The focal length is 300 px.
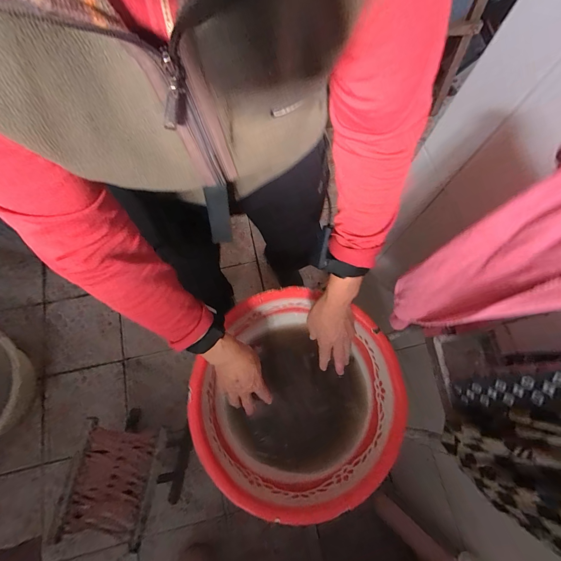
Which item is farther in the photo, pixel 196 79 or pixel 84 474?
pixel 84 474

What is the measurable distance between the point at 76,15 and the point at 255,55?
0.321ft

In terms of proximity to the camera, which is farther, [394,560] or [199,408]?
[394,560]

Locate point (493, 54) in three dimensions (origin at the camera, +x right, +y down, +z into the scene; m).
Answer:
(0.292, -0.309, 0.409)

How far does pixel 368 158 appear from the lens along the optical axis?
0.327m

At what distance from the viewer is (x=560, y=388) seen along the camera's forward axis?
0.250 meters

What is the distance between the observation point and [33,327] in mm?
1187

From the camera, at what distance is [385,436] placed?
0.554m

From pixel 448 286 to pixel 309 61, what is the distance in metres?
0.306

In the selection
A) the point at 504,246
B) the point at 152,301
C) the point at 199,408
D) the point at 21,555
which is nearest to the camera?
the point at 504,246

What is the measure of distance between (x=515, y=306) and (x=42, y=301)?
1.535 m

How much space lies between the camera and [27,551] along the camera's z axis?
3.385 ft

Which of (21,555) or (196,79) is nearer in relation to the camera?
(196,79)

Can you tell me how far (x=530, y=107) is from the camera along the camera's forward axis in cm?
37.7

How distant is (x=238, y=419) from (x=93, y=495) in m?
0.514

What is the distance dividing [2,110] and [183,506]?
1.302 m

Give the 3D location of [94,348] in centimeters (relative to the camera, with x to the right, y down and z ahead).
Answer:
(-73.4, 26.9, 117.7)

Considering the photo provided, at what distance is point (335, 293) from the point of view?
0.460 m

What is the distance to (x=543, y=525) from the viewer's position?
0.923 ft

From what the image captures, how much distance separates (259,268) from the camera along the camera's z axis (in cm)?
130.2

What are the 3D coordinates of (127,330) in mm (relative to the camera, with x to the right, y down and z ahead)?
(-619, 203, 1212)

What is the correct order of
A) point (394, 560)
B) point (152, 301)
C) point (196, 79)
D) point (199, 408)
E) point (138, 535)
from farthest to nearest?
point (394, 560), point (138, 535), point (199, 408), point (152, 301), point (196, 79)

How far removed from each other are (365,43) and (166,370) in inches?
46.51
